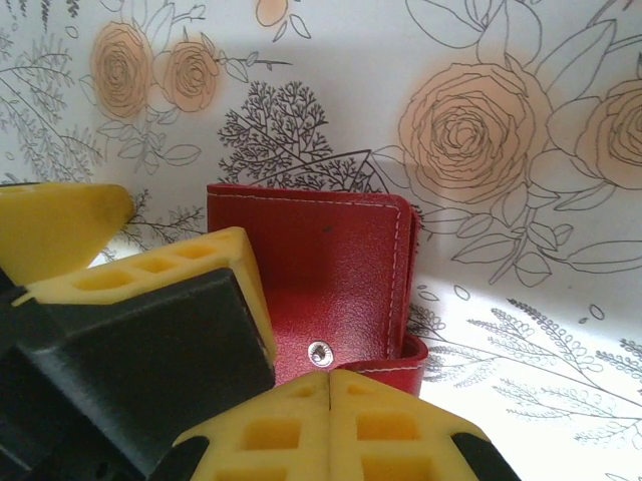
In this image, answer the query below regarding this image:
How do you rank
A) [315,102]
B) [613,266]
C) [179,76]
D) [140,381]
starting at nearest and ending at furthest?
1. [140,381]
2. [613,266]
3. [315,102]
4. [179,76]

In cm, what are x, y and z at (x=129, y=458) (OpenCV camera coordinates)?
(-3.8, 4.3, 7.6)

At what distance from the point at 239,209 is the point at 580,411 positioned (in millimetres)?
118

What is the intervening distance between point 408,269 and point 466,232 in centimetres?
2.0

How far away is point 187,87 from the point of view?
15.3cm

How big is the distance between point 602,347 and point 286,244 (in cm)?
9.4

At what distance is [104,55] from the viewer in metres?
0.171

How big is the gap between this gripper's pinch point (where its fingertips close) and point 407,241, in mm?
46

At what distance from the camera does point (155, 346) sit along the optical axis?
7.2 centimetres

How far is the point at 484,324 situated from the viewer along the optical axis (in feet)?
0.387

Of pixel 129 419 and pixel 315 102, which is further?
pixel 315 102

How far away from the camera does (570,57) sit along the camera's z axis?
0.096 m

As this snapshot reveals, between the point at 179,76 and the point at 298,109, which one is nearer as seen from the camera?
the point at 298,109

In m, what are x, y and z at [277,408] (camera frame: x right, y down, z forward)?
(-0.009, 0.031, 0.072)

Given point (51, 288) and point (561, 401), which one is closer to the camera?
point (51, 288)

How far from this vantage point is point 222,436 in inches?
2.48

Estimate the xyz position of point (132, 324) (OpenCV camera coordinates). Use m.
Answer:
(-0.034, 0.015, 0.068)

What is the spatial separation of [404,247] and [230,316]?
0.053 m

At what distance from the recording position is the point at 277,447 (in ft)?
0.239

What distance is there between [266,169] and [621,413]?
131 mm

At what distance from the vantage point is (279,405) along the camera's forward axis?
7.3cm

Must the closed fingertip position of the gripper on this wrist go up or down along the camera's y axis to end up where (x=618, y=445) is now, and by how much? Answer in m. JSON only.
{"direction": "down", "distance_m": 0.021}

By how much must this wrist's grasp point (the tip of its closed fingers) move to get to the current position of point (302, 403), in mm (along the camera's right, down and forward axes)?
(-5, -5, -19)

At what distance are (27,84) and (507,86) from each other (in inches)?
8.98

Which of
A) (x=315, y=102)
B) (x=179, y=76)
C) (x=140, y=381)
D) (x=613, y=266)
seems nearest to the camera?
(x=140, y=381)

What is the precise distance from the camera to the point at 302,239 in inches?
4.78

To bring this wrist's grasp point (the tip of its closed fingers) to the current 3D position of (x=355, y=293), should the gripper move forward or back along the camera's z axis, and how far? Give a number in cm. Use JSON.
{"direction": "forward", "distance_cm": 2.6}
